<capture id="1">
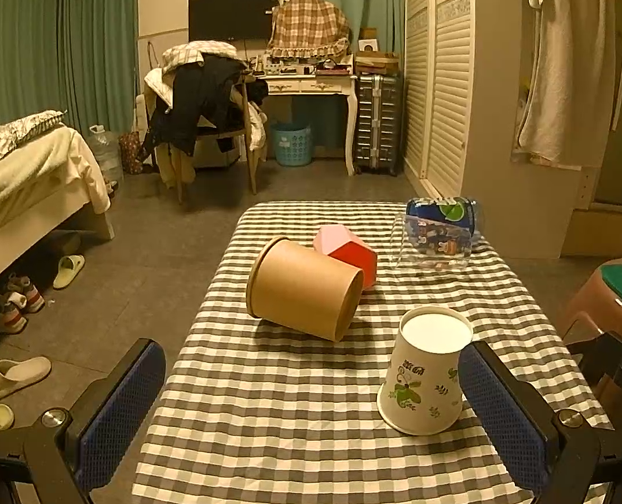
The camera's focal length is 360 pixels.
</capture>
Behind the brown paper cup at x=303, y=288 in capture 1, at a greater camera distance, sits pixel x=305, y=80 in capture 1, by 187.5 cm.
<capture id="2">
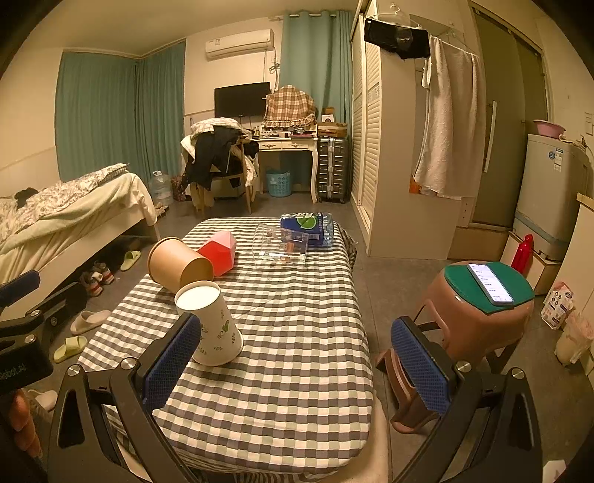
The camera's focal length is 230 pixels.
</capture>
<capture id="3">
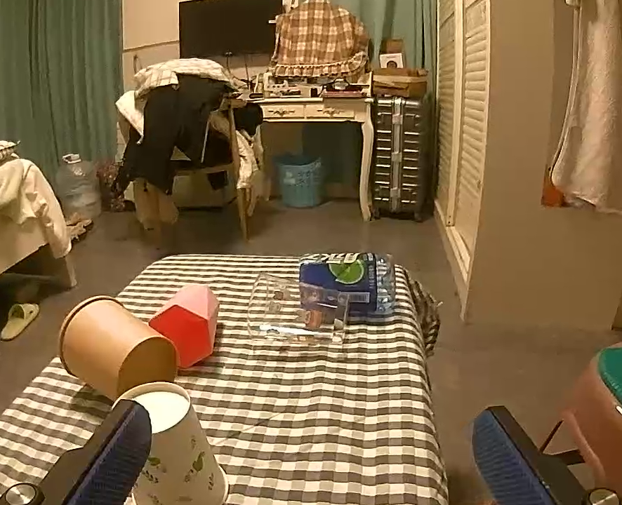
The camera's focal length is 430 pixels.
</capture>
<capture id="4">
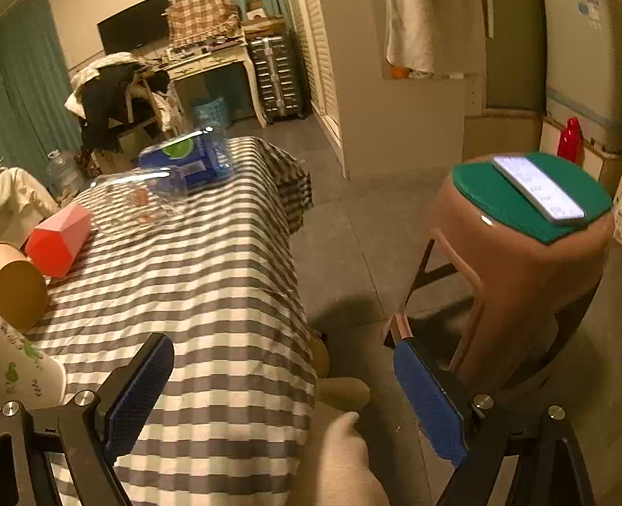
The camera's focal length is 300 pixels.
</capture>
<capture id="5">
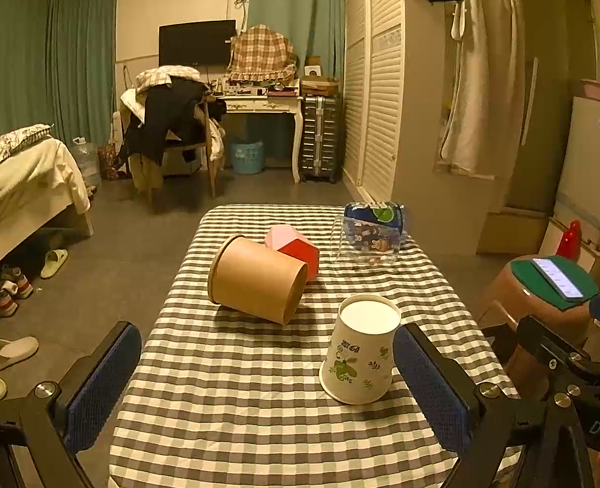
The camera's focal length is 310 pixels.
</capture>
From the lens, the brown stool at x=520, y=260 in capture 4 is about 26.8 cm away.
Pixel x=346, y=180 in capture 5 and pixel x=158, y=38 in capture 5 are 219.1 cm apart.
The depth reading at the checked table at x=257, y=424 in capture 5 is 22.0 cm.
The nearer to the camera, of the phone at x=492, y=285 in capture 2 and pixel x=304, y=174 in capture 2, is the phone at x=492, y=285 in capture 2.
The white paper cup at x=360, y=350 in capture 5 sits 22.6 cm from the camera.
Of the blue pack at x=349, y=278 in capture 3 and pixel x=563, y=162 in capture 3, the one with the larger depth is pixel x=563, y=162 in capture 3.
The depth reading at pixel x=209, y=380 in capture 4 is 14.4 cm.
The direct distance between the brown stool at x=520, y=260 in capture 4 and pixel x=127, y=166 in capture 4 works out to 219.2 cm.
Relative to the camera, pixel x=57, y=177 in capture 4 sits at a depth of 184.7 cm.
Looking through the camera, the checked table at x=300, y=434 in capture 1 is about 24.3 cm away.
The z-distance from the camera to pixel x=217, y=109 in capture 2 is 240.1 cm.
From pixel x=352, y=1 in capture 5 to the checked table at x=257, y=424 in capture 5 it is 275.5 cm.
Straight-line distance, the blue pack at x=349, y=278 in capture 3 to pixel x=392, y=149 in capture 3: 198.7 cm.
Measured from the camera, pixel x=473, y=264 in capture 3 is 134.4 cm away.
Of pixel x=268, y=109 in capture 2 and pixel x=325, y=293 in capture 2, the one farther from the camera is pixel x=268, y=109 in capture 2.
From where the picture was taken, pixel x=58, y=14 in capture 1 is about 222.1 cm away.
